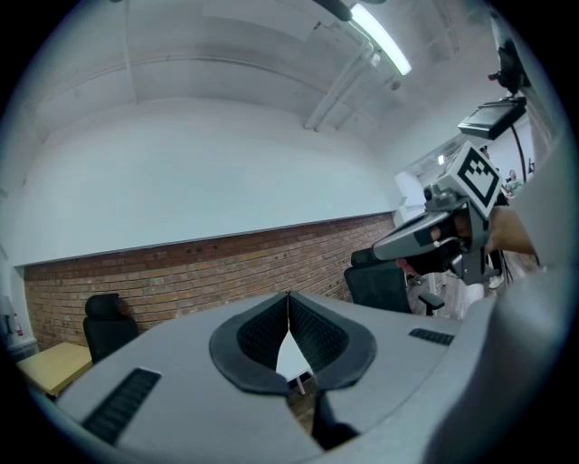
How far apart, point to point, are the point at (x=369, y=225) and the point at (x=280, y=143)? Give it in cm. Looks like 166.3 centimeters.
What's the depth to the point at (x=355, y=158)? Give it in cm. Close to 206.4 centimeters.
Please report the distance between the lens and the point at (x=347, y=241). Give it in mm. 1531 millimeters, roughly.
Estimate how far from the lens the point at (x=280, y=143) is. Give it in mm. It's about 1306 millimeters away.
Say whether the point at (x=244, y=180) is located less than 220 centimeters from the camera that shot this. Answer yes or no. yes
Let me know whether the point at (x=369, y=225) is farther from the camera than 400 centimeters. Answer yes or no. no
